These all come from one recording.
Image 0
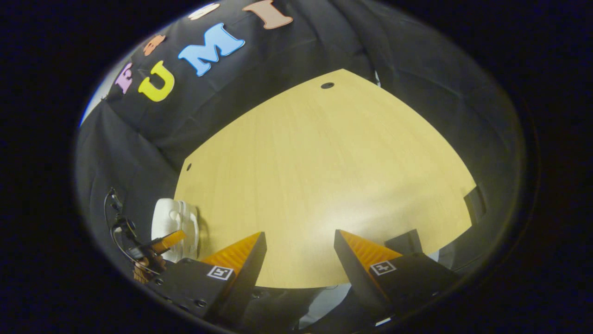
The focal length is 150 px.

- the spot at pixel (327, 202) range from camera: 271 mm
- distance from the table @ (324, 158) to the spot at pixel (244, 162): 261 mm
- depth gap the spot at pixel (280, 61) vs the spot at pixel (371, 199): 335 mm
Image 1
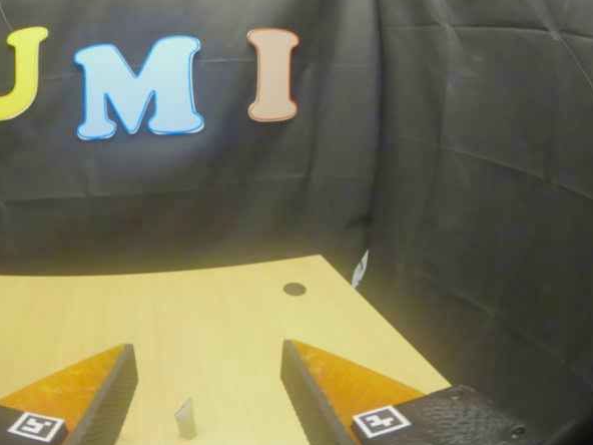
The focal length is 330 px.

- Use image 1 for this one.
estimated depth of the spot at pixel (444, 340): 736 mm
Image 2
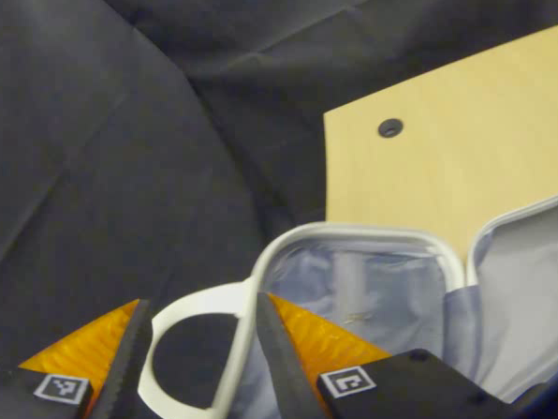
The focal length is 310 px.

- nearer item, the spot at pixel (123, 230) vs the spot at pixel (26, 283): The spot at pixel (26, 283)
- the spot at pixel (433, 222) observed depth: 445 mm
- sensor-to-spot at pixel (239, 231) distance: 1120 mm
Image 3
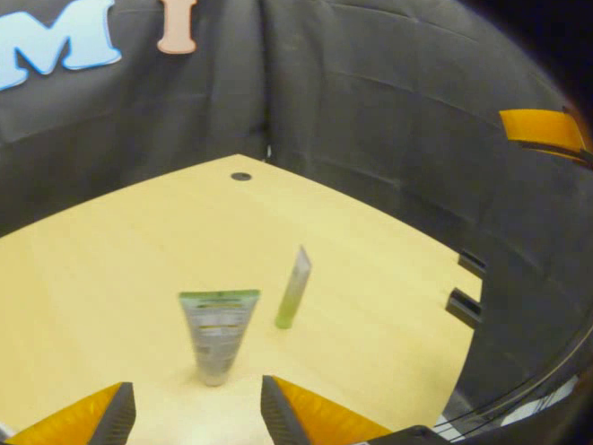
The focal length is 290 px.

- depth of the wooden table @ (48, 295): 314 mm
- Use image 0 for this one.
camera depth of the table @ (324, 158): 323 mm
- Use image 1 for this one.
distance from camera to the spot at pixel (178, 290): 667 mm
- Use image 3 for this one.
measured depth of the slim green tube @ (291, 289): 327 mm
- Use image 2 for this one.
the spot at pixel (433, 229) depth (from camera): 439 mm
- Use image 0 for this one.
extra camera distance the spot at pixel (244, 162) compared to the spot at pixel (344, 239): 331 mm
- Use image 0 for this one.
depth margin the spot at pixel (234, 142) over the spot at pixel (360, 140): 248 mm
